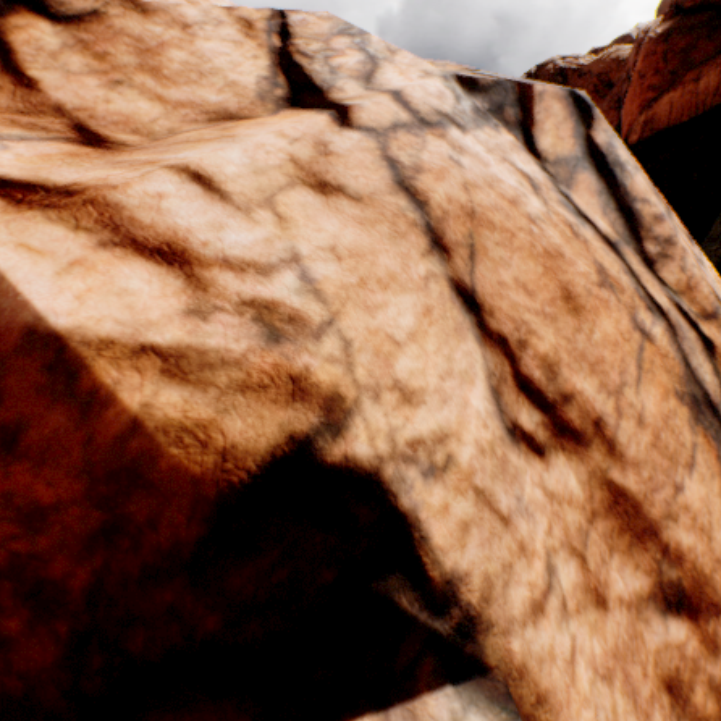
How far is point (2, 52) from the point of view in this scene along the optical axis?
329cm

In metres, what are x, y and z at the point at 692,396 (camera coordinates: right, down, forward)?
(3.06, 0.30, 5.07)

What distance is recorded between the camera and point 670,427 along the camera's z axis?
469cm

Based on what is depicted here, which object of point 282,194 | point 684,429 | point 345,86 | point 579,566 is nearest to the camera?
point 282,194

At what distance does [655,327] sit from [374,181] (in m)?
3.23

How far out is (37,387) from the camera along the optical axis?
1870 millimetres

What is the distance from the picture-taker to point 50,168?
2.59 metres

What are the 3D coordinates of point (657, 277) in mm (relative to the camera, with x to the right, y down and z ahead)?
(3152, -922, 5696)

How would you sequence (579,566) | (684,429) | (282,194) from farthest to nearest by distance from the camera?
(684,429) > (579,566) > (282,194)

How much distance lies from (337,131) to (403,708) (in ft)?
11.0

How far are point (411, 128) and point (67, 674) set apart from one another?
4024 millimetres

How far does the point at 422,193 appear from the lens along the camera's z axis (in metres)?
3.61

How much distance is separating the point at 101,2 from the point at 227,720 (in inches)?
192

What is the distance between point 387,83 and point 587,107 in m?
2.73

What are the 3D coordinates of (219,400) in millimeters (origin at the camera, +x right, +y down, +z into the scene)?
(-565, 148, 2037)

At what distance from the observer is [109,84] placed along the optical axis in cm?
352

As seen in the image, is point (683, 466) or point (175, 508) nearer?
point (175, 508)

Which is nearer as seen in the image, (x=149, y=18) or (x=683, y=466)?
(x=149, y=18)

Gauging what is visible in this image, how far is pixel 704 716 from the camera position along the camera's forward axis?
3.93m

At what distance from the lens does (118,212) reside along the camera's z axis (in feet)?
7.57

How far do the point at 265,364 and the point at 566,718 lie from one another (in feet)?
7.69

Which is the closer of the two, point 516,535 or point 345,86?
point 516,535

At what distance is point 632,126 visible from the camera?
32.8 meters
